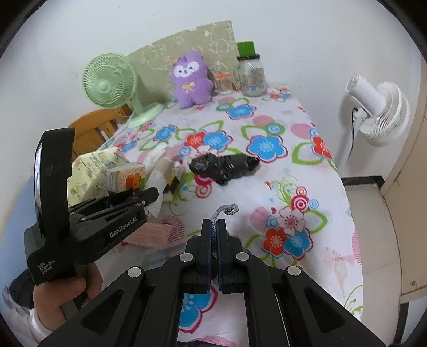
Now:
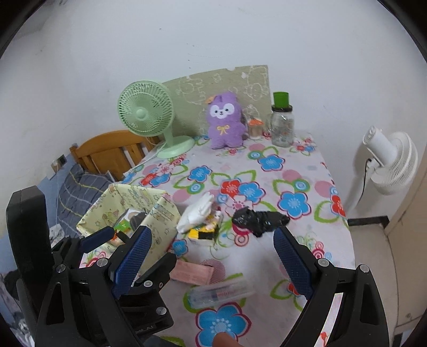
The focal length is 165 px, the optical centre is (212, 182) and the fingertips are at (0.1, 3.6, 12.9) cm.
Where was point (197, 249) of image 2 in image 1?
[156, 207]
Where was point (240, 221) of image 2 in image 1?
[199, 167]
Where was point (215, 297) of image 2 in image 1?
[168, 258]
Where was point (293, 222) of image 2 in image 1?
[266, 165]
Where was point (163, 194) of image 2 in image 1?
[115, 150]
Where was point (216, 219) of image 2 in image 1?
[174, 170]
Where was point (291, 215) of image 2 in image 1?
[262, 158]
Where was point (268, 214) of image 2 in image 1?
[232, 157]
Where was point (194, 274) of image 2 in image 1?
[151, 235]
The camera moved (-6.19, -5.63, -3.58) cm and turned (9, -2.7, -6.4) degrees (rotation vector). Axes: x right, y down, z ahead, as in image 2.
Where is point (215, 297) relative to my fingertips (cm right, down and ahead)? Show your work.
Match in image 1: (168, 258)
Lens distortion: too large to triangulate
Depth by eye ≈ 22.3 cm
Right of the camera ≈ 0.5 cm
Down from the camera ≈ 18.8 cm
Offset = (right, down, depth) − fingertips = (0.5, 18.8, 22.3) − (0.1, 3.6, 12.9) = (0.4, 15.2, 9.4) cm
Would the fingertips close on that exact spot? no
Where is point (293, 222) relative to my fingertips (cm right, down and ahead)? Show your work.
Match in image 1: (266, 165)
Lens distortion: too large to triangulate
Depth by eye ≈ 30.3 cm
Right of the camera ≈ 16.8 cm
Down from the camera ≈ 8.1 cm
Offset = (right, down, depth) − fingertips = (16.8, 8.1, 30.3) − (0.1, 3.6, 12.9) = (16.7, 4.5, 17.4) cm
Would the fingertips close on that exact spot? no
